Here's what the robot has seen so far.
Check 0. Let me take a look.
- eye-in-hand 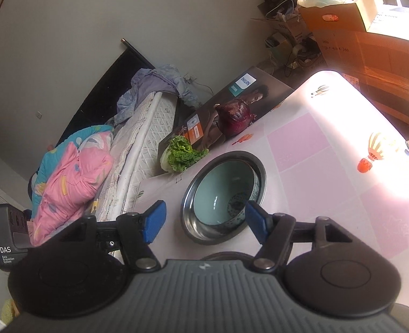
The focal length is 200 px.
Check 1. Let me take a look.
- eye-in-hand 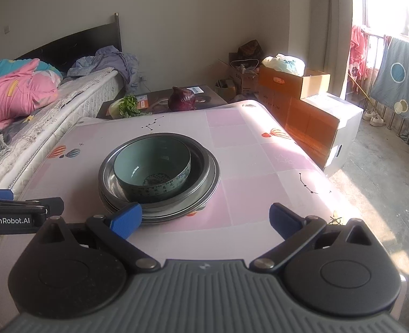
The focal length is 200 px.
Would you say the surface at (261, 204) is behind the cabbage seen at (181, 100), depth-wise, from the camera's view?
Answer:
no
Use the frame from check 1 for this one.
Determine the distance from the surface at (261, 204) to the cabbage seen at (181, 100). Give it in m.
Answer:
~0.493 m
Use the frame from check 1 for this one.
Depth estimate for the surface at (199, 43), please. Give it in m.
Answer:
~1.636 m
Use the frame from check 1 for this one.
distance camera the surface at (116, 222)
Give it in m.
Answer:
~0.093 m
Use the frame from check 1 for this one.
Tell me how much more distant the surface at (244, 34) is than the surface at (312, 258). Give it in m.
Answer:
~1.555 m
